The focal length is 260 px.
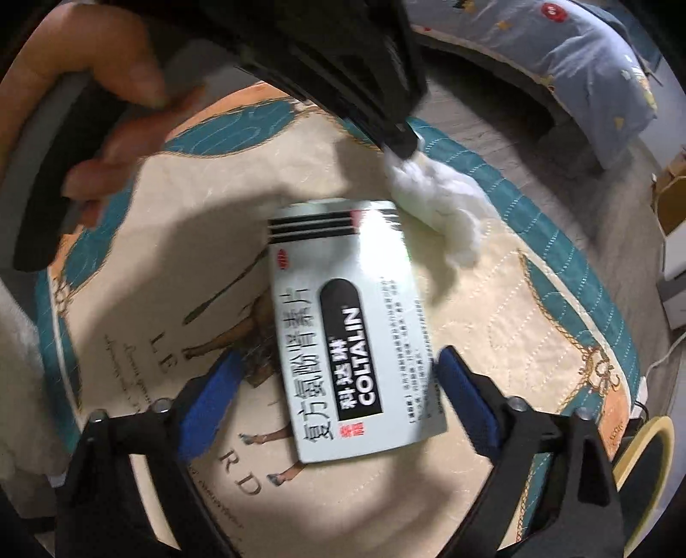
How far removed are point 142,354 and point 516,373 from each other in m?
0.223

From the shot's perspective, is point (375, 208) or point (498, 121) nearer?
point (375, 208)

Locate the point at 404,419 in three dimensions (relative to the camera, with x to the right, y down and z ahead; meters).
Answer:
(0.028, 0.060, 0.101)

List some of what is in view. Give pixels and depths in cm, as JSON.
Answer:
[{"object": "white medicine box", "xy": [347, 335], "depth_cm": 11.4}, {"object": "tissue", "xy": [442, 202], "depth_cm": 12.8}]

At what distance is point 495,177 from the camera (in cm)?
15.5

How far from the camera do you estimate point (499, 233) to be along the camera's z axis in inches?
5.64

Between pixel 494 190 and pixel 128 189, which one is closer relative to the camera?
pixel 494 190

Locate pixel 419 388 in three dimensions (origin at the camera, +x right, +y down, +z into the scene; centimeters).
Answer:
(3.5, 4.7, 10.5)

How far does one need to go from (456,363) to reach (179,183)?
221mm

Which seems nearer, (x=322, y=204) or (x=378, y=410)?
(x=378, y=410)

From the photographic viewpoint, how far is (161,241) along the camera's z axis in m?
0.153

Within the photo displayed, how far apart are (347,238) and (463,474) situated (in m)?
0.141

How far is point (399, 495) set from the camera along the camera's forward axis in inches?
3.90

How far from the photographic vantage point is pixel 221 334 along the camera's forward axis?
0.133m

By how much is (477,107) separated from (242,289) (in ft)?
2.726

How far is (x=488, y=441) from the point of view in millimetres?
60

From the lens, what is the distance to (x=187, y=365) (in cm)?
12.6

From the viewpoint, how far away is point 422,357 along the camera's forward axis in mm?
110
